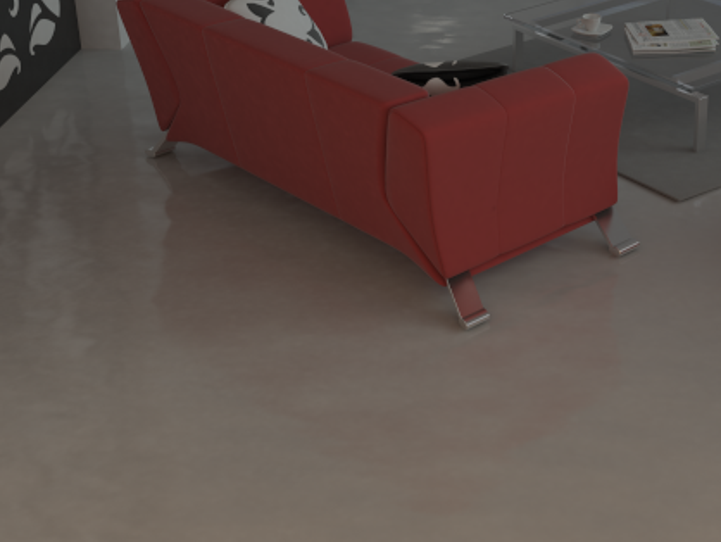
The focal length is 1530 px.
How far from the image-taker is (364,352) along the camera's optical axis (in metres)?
4.79

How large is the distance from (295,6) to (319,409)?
1979 mm

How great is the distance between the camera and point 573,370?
15.2 ft

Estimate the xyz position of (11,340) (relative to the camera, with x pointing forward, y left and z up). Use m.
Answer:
(4.97, 1.11, -0.22)

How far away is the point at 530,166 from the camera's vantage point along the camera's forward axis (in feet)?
16.2

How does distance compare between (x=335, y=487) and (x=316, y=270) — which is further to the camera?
(x=316, y=270)

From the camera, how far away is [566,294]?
5043 mm

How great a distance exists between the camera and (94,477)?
4.29 m

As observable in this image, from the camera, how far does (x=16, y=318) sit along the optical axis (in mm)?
5094

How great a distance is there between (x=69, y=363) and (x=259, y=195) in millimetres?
1265

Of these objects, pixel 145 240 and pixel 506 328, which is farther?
pixel 145 240

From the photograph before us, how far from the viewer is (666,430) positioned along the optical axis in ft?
14.2

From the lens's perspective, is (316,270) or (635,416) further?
(316,270)

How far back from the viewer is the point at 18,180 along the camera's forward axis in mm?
6059

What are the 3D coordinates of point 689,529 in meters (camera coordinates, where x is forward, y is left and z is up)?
(3.94, -0.85, -0.66)

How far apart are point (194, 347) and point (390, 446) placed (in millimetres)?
846

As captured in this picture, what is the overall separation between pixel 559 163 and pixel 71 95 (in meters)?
2.68

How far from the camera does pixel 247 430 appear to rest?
175 inches

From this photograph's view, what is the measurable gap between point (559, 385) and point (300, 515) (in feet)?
3.08

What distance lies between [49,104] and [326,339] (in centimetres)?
245

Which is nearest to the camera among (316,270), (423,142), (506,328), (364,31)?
(423,142)

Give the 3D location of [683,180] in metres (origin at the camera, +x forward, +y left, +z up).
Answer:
(5.74, -1.23, 0.34)

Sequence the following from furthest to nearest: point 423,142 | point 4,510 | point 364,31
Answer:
point 364,31
point 423,142
point 4,510
